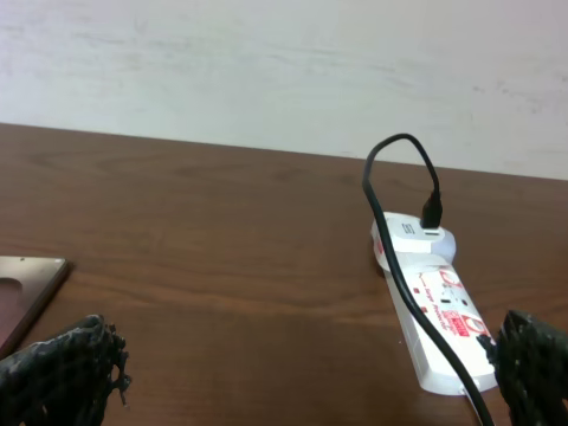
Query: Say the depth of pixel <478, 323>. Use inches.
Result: Around 11.0 in.
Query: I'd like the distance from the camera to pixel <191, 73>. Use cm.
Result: Estimated at 54.4 cm.
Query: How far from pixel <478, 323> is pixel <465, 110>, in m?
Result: Best guess: 0.396 m.
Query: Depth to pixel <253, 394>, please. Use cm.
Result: It's roughly 25.2 cm from the lens.
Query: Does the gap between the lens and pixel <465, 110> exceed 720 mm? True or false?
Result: false
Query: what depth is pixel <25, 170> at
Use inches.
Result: Close to 19.1 in.
